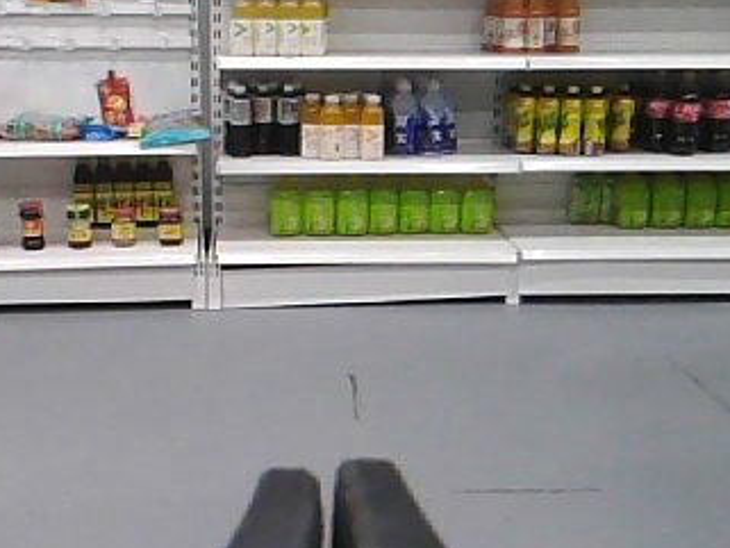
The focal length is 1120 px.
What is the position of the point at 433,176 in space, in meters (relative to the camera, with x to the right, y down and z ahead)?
(0.203, -0.289, 3.327)

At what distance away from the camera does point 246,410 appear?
8.088 ft

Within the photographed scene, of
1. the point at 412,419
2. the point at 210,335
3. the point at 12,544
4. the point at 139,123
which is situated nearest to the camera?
the point at 12,544

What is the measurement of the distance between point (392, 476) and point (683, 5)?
355.3cm

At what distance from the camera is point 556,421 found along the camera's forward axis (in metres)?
2.459

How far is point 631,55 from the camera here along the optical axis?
10.743ft

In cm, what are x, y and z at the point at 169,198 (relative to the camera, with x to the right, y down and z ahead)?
(-57.9, -22.2, 331.3)

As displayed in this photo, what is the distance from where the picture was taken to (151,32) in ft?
10.748

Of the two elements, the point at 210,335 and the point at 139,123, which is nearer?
the point at 210,335

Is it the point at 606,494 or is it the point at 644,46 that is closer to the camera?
the point at 606,494

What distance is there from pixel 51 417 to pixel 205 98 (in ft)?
4.138

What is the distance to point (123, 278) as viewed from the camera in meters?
3.078

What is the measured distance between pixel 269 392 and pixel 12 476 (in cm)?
63.6

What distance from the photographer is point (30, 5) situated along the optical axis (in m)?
3.193

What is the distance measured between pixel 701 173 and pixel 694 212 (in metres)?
0.122

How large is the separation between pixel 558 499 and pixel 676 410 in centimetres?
56.1

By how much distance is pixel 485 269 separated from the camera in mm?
3208

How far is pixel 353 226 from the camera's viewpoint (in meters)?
3.322

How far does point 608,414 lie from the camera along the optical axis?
98.80 inches

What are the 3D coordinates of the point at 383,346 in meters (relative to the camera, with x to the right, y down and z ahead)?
(0.047, 0.187, 2.878)

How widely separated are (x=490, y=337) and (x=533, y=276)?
33.9 cm

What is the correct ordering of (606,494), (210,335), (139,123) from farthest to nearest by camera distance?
1. (139,123)
2. (210,335)
3. (606,494)

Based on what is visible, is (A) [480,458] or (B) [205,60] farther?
(B) [205,60]
